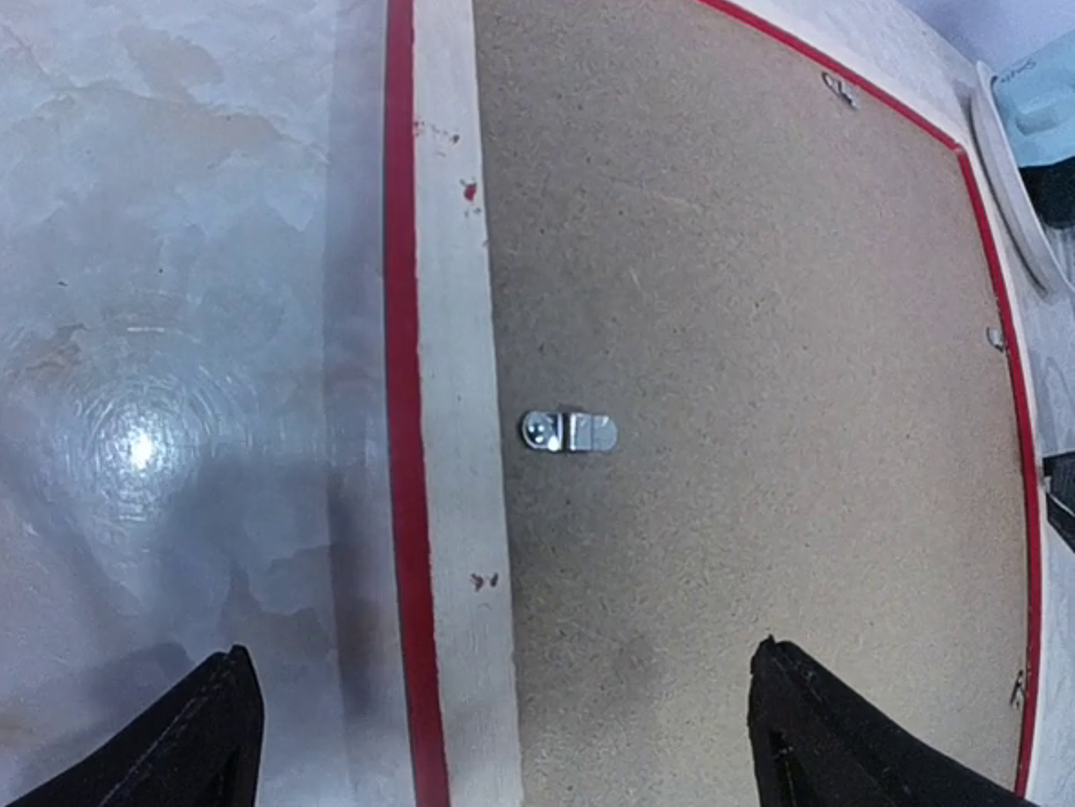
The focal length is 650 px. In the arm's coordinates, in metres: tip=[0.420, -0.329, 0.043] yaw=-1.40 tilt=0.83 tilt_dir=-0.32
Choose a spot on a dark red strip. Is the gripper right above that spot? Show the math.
Dark red strip: pixel (1024, 438)
Going straight down, the gripper lands at: (432, 658)
Error right in the image ≈ 0.340 m
Error up in the image ≈ 0.050 m
Image right, in the arm's axes = (cos(yaw), sin(yaw)) = (cos(-1.40), sin(-1.40)) = (0.170, -0.985)
Image up, in the arm's axes = (-sin(yaw), cos(yaw)) = (0.985, 0.170)
Move = error right * image right + error up * image up = 0.340 * (0.170, -0.985) + 0.050 * (0.985, 0.170) = (0.107, -0.326) m
New position = tip + move = (0.420, -0.329) + (0.107, -0.326) = (0.527, -0.655) m
Length of the move = sqrt(0.107^2 + (-0.326)^2) = 0.343 m
Lined up (within 0.02 m)? 0.343 >= 0.02, so no
